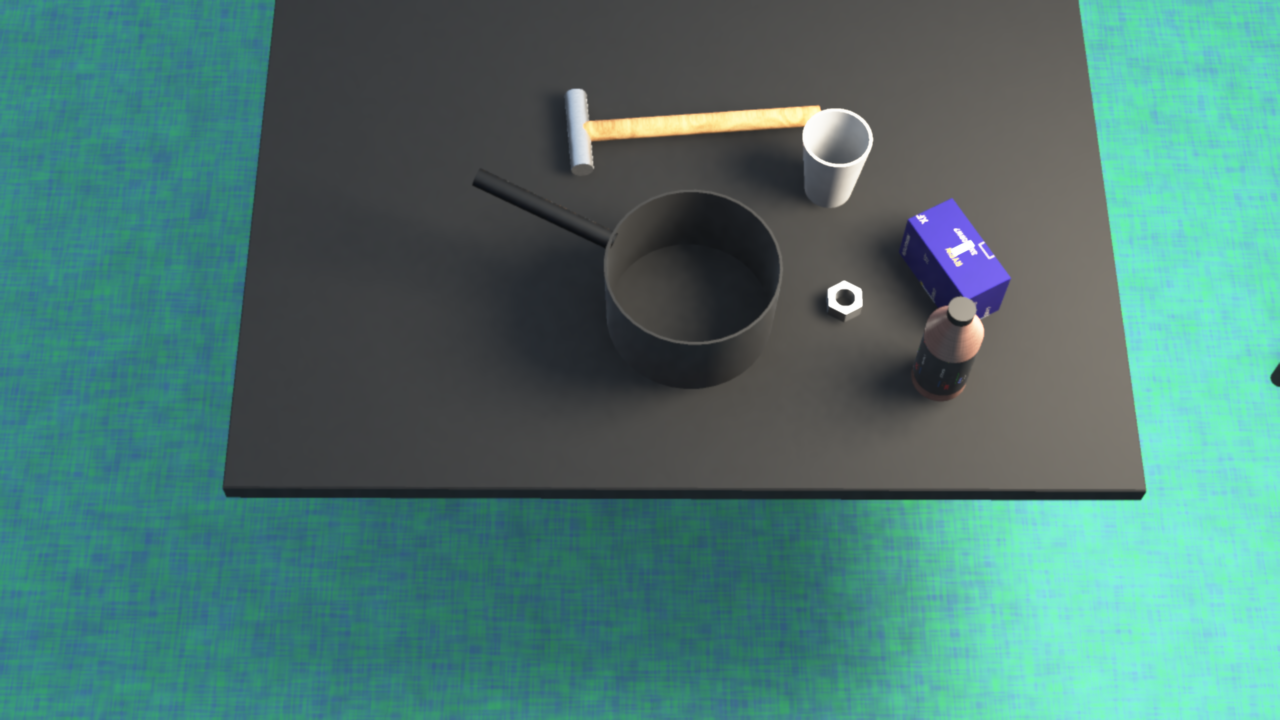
how far away is the box located at (953, 259) from the hammer located at (665, 126)
[cm] Reply in plain English.
Answer:
Straight-line distance, the hammer located at (665, 126) to the box located at (953, 259): 40 centimeters.
depth from camera for the hammer located at (665, 126)
[cm] Answer in a sentence.
Answer:
The range from the camera to the hammer located at (665, 126) is 228 centimeters.
Say the depth of the box located at (953, 259). [cm] Answer in a sentence.
Answer:
From the lens, the box located at (953, 259) is about 214 centimeters away.
How much distance separates the camera from the cup located at (837, 148) (cm)? Answer in a sentence.
Answer:
The cup located at (837, 148) sits 225 centimeters from the camera.
What's the length of the vector from the bottle located at (947, 350) to the cup located at (837, 148) (cm)? Answer in a sentence.
Answer:
Measured point to point, the bottle located at (947, 350) and the cup located at (837, 148) are 33 centimeters apart.
